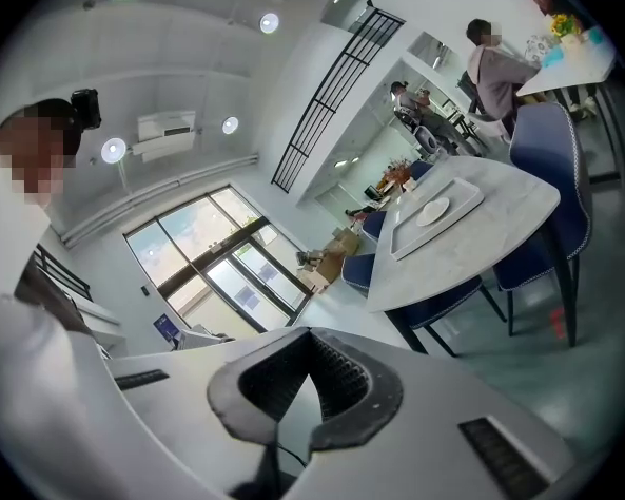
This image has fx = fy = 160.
Quick check: how far is point (343, 222) from point (223, 202)?
a: 4.3 metres b: 7.8 metres
a
Estimate, in the real 3D scene, the distance from point (260, 122) to point (300, 205).
a: 3.2 metres b: 6.5 metres
a
Can you tell how far point (300, 205) is from the camera?
a: 17.7 metres b: 5.7 metres c: 31.0 metres d: 10.1 metres
b
Find the depth of point (223, 202).
a: 4.6 metres b: 9.1 metres
a
In the actual world, point (231, 185) is how far from point (305, 223)?
a: 11.0 metres b: 4.5 metres c: 2.9 metres d: 7.1 metres
c
I need to know which is nearer the camera, point (343, 222) or point (240, 180).
a: point (240, 180) b: point (343, 222)
a
please estimate depth for point (305, 223)
a: 0.6 metres b: 1.3 metres c: 5.4 metres d: 2.6 metres
c
Give me the depth of point (260, 122).
a: 4.3 metres b: 8.8 metres
a
